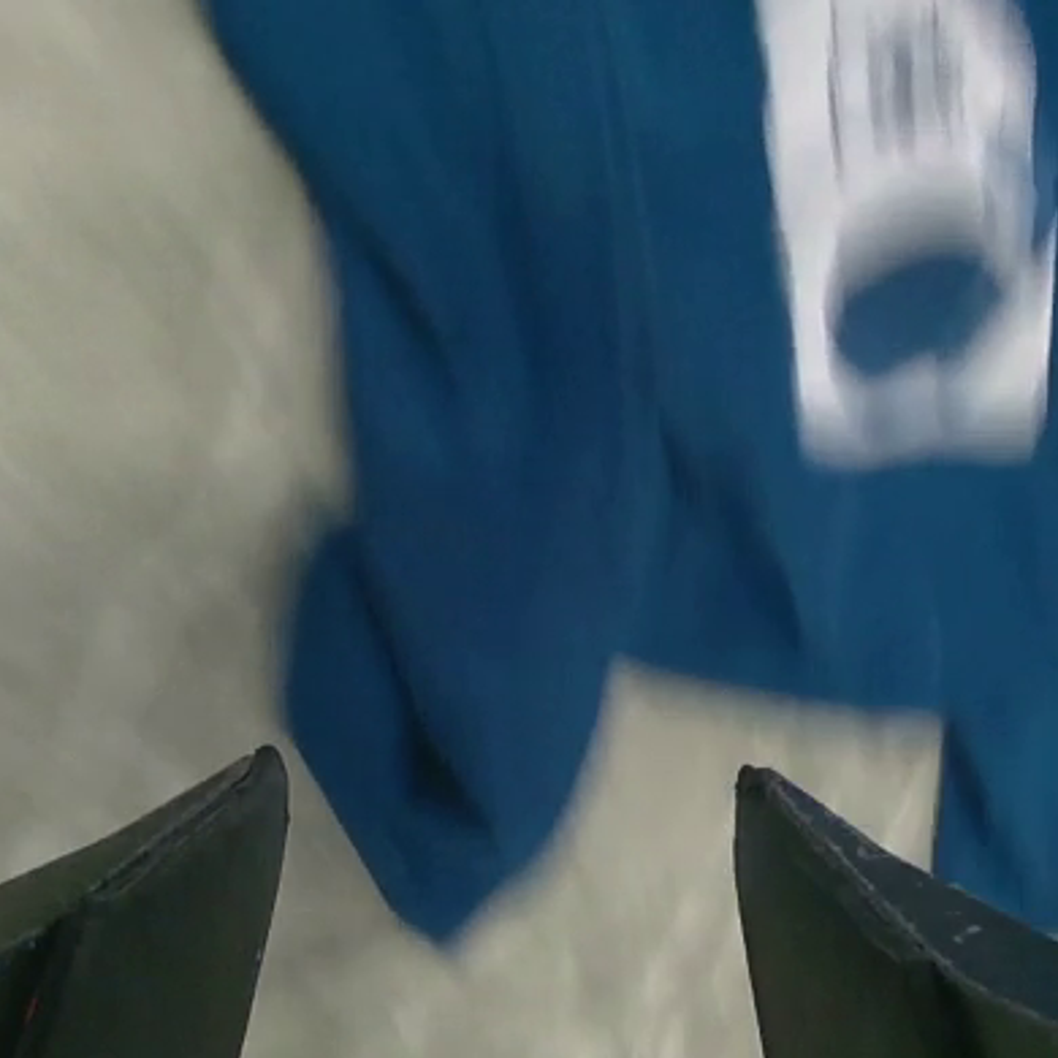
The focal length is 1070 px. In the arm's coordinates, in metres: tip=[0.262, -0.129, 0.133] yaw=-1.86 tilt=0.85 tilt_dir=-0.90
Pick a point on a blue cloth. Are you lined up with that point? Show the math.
Blue cloth: at (592, 489)
Where the gripper would land, going straight down: (235, 629)
Offset right in the image ≈ 0.090 m
Offset up in the image ≈ 0.032 m
Image right, in the arm's axes = (cos(yaw), sin(yaw)) = (cos(-1.86), sin(-1.86)) = (-0.285, -0.958)
Image up, in the arm's axes = (-sin(yaw), cos(yaw)) = (0.958, -0.285)
Move = offset right · image right + offset up · image up = 0.090 · (-0.285, -0.958) + 0.032 · (0.958, -0.285) = (0.005, -0.095) m
Target = tip + move = (0.262, -0.129) + (0.005, -0.095) = (0.267, -0.224) m
Distance to move = √(0.005² + (-0.095)²) = 0.095 m
Lined up (within 0.02 m)? 0.095 ≥ 0.02, so no
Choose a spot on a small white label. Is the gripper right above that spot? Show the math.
Small white label: at (899, 115)
Where the gripper would land, going straight down: (235, 629)
Offset right in the image ≈ 0.186 m
Offset up in the image ≈ 0.136 m
Image right, in the arm's axes = (cos(yaw), sin(yaw)) = (cos(-1.86), sin(-1.86)) = (-0.285, -0.958)
Image up, in the arm's axes = (-sin(yaw), cos(yaw)) = (0.958, -0.285)
Move = offset right · image right + offset up · image up = 0.186 · (-0.285, -0.958) + 0.136 · (0.958, -0.285) = (0.077, -0.217) m
Target = tip + move = (0.262, -0.129) + (0.077, -0.217) = (0.339, -0.346) m
Distance to move = √(0.077² + (-0.217)²) = 0.230 m
Lined up (within 0.02 m)? 0.230 ≥ 0.02, so no
